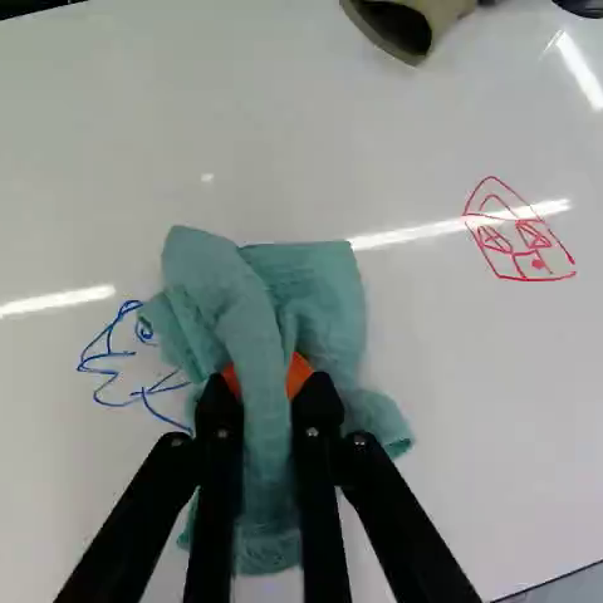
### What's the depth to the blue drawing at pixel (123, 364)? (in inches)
8.5 inches

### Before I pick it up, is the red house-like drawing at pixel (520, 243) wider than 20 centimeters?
no

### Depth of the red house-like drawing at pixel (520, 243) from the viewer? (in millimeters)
240 millimeters

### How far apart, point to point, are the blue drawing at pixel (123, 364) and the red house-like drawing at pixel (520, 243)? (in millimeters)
324 millimeters

